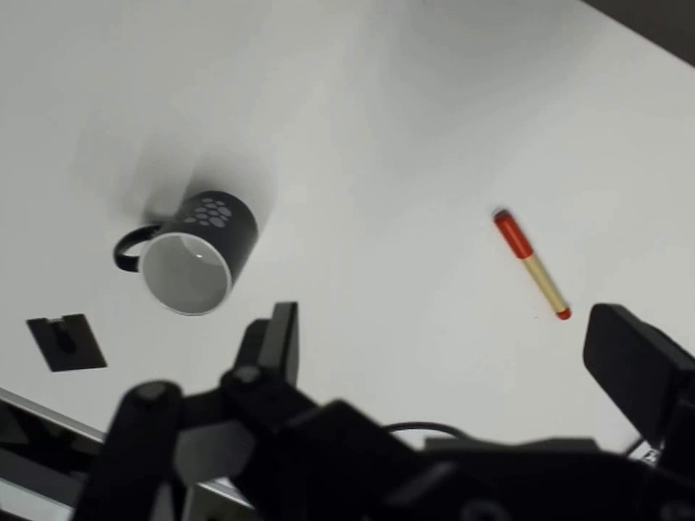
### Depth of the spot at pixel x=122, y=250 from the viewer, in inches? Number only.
19.7

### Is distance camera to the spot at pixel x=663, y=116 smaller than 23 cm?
no

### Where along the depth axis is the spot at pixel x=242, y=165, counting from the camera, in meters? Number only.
0.502

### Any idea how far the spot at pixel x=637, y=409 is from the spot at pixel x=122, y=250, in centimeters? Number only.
46.5

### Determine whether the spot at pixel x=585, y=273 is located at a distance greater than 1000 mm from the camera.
no

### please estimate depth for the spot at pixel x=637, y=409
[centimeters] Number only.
13.6

